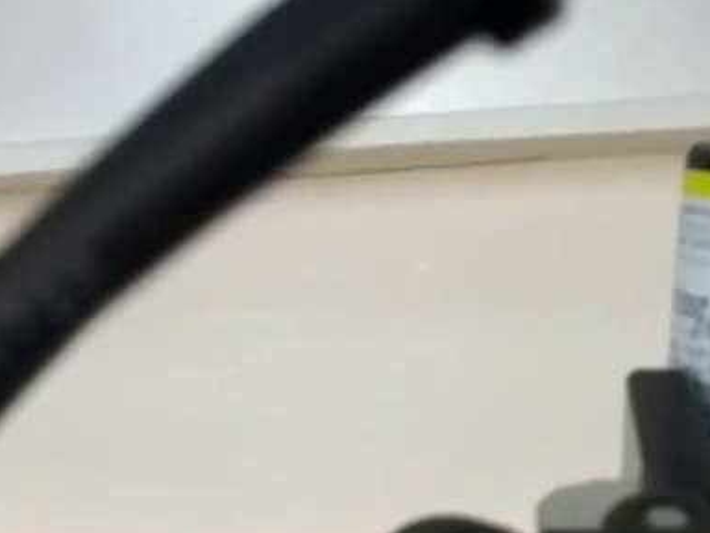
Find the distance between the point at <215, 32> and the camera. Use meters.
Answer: 0.291
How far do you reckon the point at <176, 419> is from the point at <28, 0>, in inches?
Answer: 3.7
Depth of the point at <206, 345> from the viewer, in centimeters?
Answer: 29.1
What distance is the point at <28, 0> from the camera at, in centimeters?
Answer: 30.2
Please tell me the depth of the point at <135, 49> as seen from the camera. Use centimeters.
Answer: 29.6
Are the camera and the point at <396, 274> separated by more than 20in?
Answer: Nope
